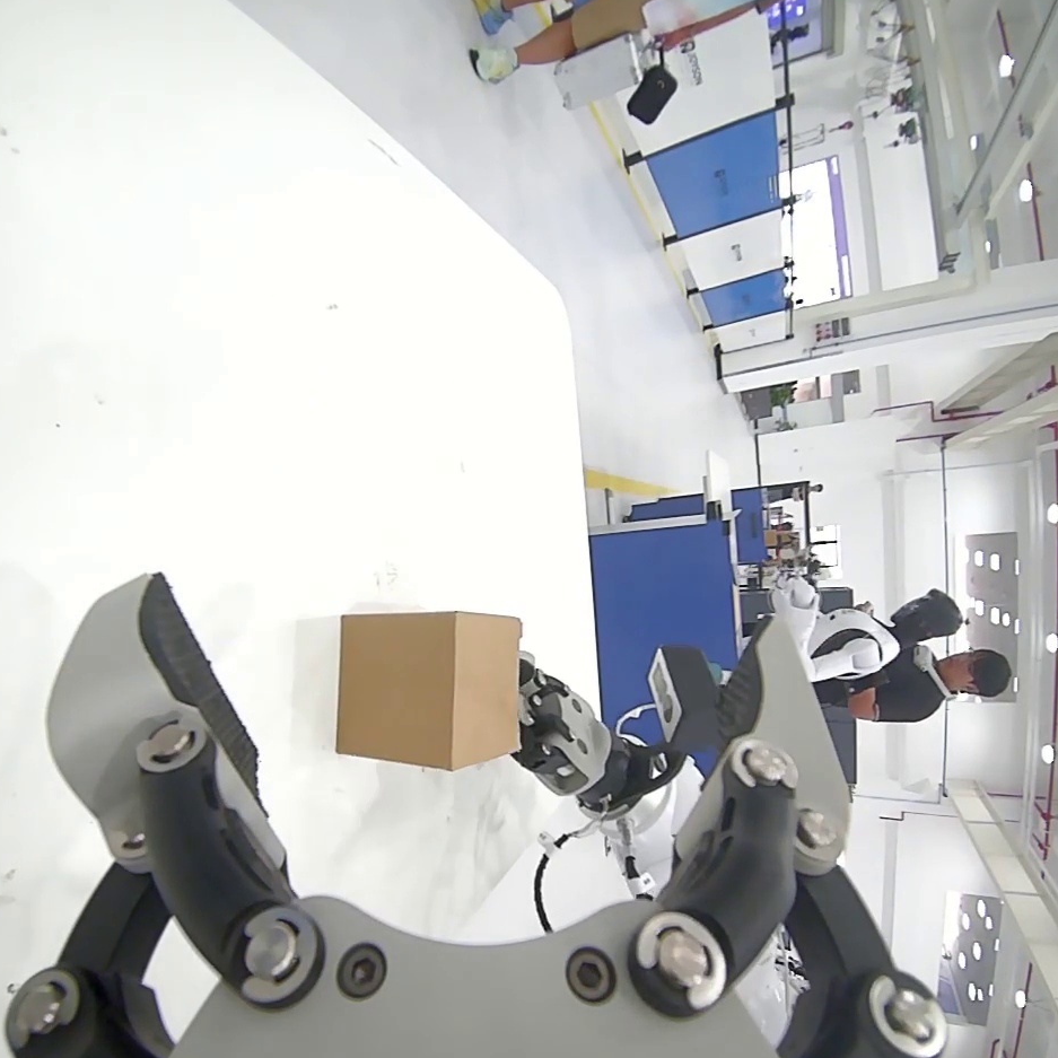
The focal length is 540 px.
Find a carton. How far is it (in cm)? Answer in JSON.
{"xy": [428, 688], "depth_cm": 28.4}
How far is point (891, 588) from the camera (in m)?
5.531
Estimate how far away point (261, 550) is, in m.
0.272
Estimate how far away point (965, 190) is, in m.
4.279
